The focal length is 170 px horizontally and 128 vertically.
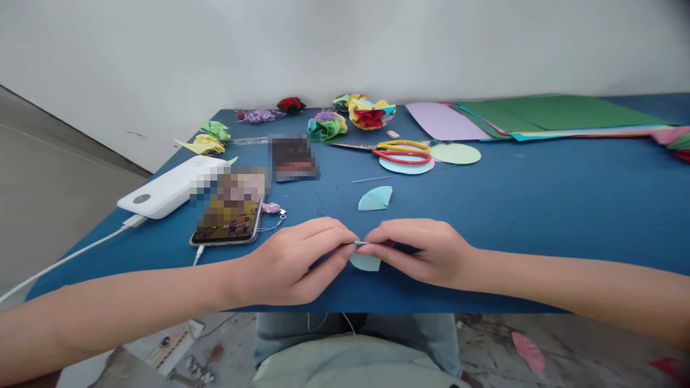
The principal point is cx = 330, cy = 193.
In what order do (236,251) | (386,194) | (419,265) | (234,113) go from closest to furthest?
(419,265), (236,251), (386,194), (234,113)

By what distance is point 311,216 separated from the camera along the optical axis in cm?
23.6

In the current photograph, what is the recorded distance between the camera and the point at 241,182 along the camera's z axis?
28.3cm

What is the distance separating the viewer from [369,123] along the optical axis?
354 mm

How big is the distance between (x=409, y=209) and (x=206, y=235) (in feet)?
0.889

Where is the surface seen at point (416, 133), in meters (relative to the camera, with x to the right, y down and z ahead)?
(0.188, -0.175, 0.374)

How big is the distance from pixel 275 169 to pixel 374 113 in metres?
0.241

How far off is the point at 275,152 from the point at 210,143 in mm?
120

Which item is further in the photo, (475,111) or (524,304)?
(475,111)

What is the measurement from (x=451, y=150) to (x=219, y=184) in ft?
1.407

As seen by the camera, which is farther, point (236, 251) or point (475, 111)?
point (475, 111)

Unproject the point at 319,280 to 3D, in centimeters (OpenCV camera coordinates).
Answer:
(-0.9, 8.8, 13.1)

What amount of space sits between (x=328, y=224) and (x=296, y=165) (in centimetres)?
19.8

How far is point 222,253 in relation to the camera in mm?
204

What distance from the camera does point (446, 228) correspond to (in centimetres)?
14.0

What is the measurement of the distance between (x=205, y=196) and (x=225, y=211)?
0.212 feet

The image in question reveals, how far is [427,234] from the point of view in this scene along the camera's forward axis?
13.4cm

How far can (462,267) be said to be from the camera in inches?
5.27

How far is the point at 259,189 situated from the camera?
269mm

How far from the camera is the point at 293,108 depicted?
18.08 inches

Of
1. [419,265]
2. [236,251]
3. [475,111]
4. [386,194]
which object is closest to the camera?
[419,265]

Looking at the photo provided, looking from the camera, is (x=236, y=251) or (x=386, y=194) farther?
(x=386, y=194)

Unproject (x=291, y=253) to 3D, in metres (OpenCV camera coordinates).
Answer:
(-0.029, 0.057, 0.124)
